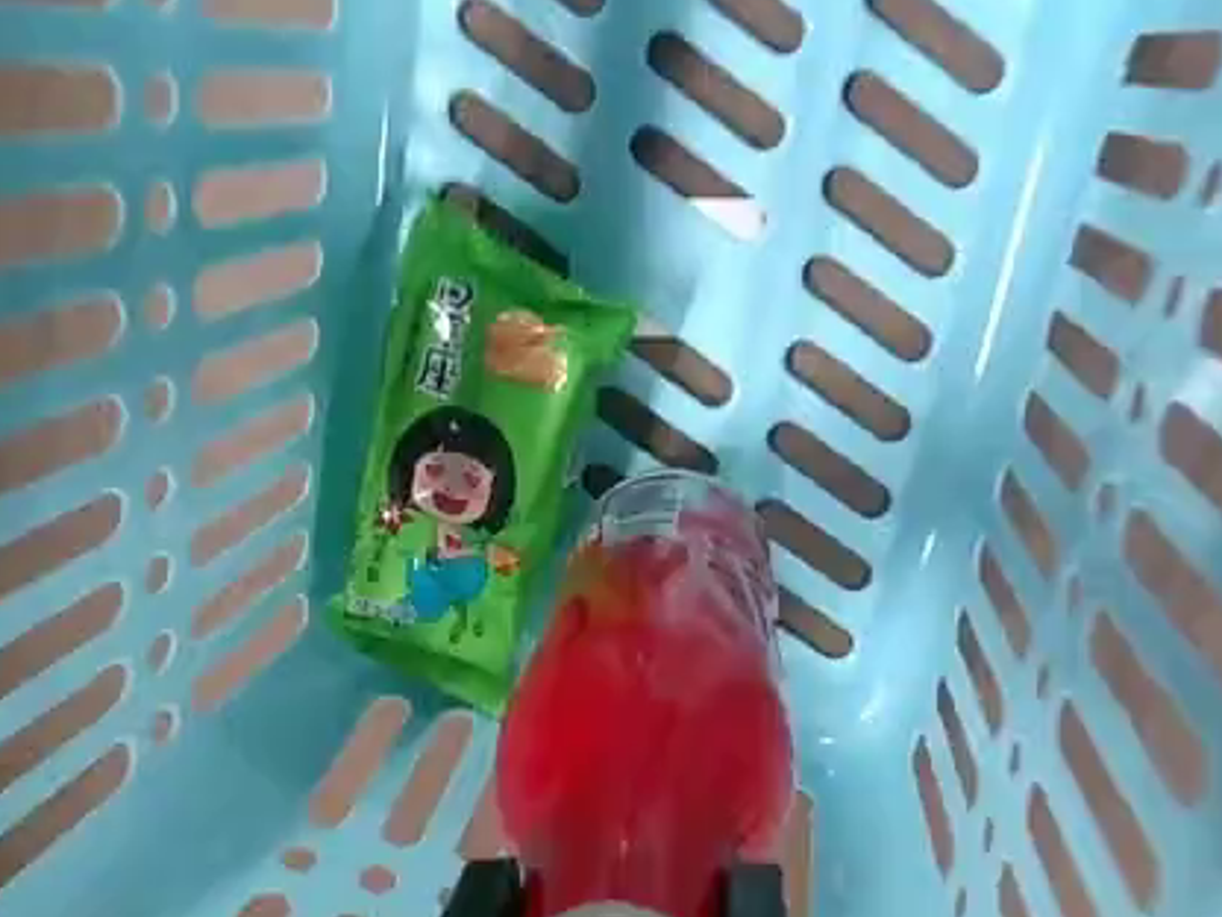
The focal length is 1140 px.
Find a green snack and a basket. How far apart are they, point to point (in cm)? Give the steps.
Green snack: at (497, 348), depth ≈ 26.8 cm
Basket: at (1100, 201), depth ≈ 24.8 cm
Difference in the image plane ≈ 13.8 cm
Depth difference = 26.8 - 24.8 = 2.0 cm
Distance = sqrt(difference in the image plane^2 + depth difference^2) = sqrt(13.8^2 + 2.0^2) = 13.9 cm
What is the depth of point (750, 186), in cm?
27.7
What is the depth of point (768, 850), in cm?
16.4
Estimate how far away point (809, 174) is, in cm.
27.4
